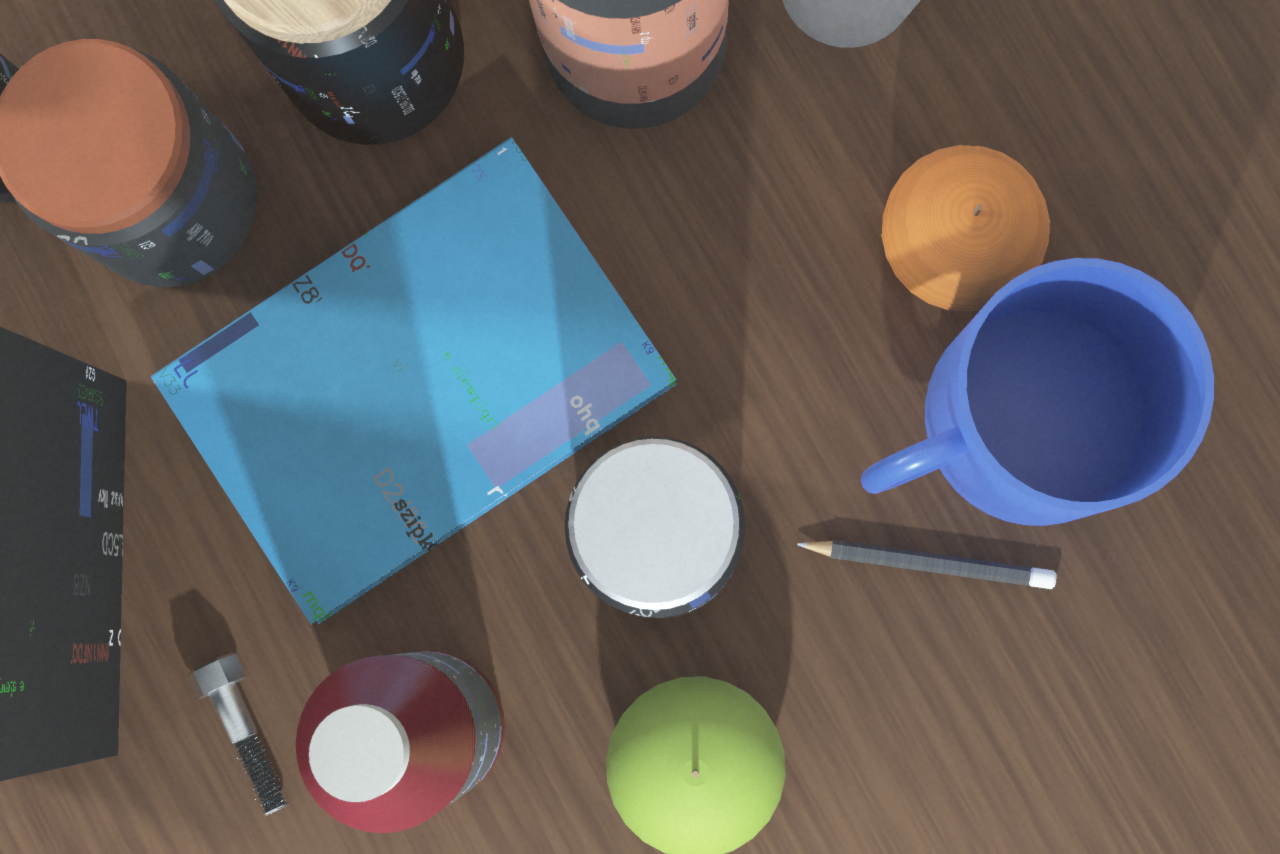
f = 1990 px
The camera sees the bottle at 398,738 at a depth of 62.8 cm.
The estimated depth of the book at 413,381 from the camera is 79.8 cm.
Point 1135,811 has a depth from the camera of 78.9 cm.
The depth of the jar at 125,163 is 70.9 cm.
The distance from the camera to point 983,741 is 79.3 cm.
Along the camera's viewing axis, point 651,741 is 73.9 cm out.
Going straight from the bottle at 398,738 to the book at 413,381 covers 20.6 cm.
